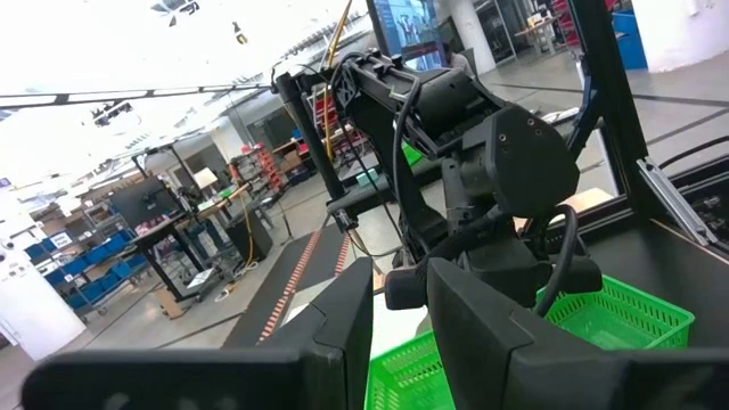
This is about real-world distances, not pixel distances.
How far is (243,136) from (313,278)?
121.33 inches

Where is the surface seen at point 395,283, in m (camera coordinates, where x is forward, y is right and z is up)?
(0.323, 0.024, -0.065)

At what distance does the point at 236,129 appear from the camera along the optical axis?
17.470 ft

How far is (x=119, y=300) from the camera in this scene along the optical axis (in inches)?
196.78

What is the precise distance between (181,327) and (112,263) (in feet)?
6.89

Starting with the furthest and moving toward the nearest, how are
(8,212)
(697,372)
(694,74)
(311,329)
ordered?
(8,212) > (694,74) > (311,329) > (697,372)

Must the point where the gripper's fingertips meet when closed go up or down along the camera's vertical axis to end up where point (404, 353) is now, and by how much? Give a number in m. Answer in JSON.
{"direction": "down", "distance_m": 0.163}

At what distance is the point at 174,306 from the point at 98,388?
4436mm

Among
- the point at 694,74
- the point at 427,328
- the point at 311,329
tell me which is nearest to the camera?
the point at 311,329

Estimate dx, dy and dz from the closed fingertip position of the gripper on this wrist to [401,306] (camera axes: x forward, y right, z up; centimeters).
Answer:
(21.2, 1.9, -6.7)

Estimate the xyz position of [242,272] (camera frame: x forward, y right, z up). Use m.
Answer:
(4.169, -1.422, -0.727)

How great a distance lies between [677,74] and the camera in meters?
3.26

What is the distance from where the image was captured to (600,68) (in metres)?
0.54

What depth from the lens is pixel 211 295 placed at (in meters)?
3.96

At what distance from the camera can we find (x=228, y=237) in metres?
4.24

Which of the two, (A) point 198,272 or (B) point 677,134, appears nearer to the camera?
(B) point 677,134

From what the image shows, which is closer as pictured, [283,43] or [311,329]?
[311,329]

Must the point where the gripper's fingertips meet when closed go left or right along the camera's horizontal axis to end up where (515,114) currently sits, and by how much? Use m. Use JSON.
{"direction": "right", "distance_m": 0.092}

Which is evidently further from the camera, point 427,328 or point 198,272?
point 198,272

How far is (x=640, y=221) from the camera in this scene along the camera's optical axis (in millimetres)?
600

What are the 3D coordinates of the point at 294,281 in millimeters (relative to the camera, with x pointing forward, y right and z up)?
(3240, -643, -644)

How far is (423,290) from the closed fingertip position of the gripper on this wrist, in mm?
218

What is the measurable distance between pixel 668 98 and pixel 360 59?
348.6 centimetres

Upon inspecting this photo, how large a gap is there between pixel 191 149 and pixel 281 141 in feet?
4.08

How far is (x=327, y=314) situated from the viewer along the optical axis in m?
0.07

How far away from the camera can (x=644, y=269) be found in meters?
0.51

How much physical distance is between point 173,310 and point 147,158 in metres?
2.21
